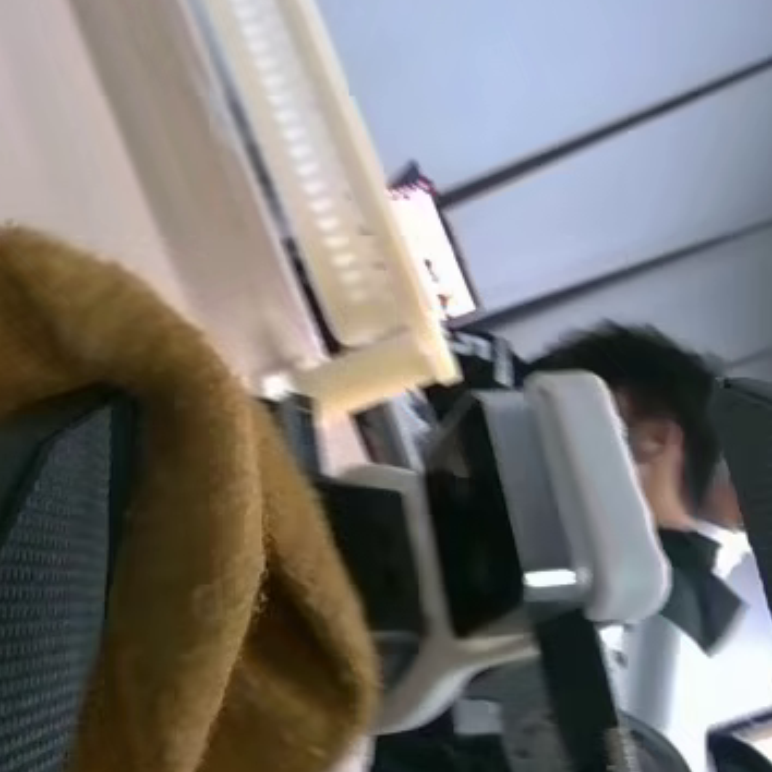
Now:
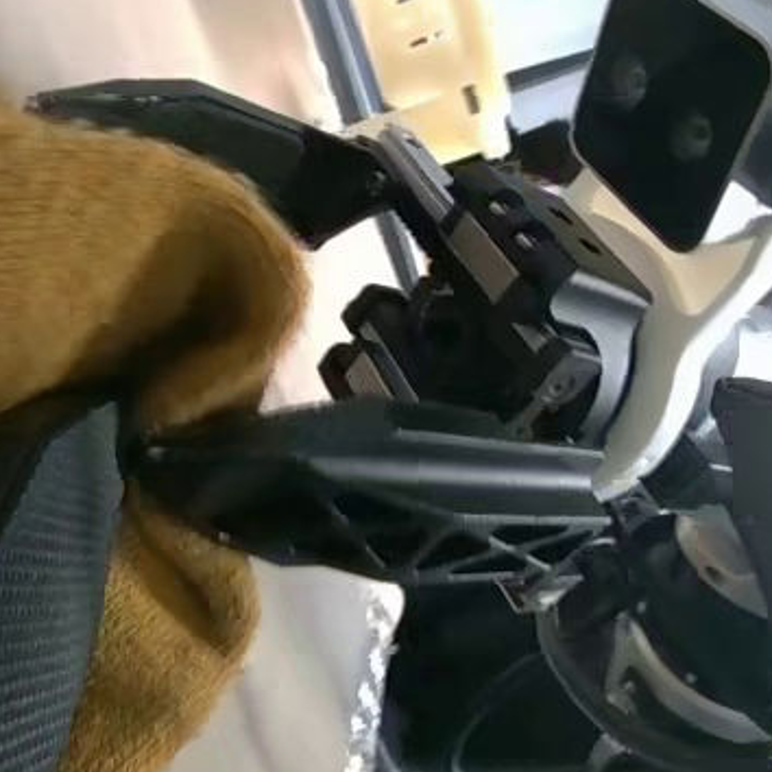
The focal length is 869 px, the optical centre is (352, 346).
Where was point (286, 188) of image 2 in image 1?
hidden
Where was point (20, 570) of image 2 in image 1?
on the gripper
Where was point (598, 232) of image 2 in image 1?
hidden
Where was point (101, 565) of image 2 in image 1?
on the gripper
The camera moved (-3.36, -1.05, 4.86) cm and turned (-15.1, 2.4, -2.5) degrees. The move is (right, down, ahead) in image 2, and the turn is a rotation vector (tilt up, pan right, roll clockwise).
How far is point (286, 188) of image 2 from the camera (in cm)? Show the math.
In image 1: hidden, so can't triangulate
Estimated depth ≈ 17.2 cm
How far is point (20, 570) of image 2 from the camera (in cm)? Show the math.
In image 1: it moves with the camera, so can't triangulate
Estimated depth ≈ 6.8 cm
